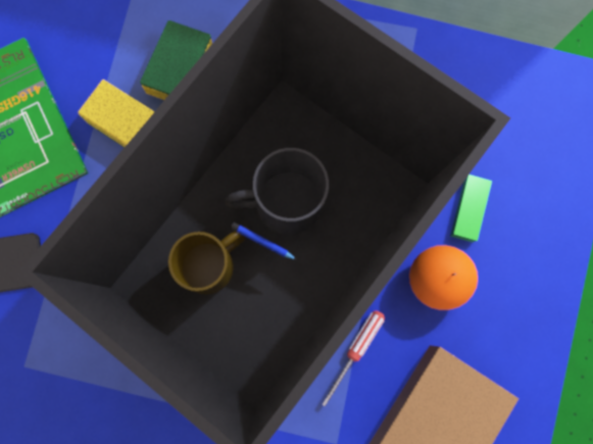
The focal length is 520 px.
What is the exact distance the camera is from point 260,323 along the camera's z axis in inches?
25.69

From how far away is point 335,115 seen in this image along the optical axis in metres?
0.70

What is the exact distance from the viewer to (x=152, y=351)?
504 mm

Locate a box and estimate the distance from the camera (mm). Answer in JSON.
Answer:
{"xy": [442, 426], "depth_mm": 600}

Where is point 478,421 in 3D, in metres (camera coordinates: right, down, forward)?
(0.204, 0.226, 0.603)

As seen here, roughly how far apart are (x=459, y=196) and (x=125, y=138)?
44.0 cm

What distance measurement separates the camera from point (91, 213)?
470 mm

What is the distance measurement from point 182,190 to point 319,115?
8.32 inches

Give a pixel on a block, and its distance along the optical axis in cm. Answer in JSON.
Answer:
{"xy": [471, 208], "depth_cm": 67.8}

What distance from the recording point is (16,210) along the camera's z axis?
67.2cm

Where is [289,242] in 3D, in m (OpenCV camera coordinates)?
(-0.010, 0.026, 0.674)

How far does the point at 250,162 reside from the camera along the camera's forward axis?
2.272 ft

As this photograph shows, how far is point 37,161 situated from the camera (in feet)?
2.22

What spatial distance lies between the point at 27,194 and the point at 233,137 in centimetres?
28.5

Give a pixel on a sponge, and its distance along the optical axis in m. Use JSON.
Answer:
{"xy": [174, 58], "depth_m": 0.685}

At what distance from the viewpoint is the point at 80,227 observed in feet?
1.53

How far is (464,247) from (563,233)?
0.13m
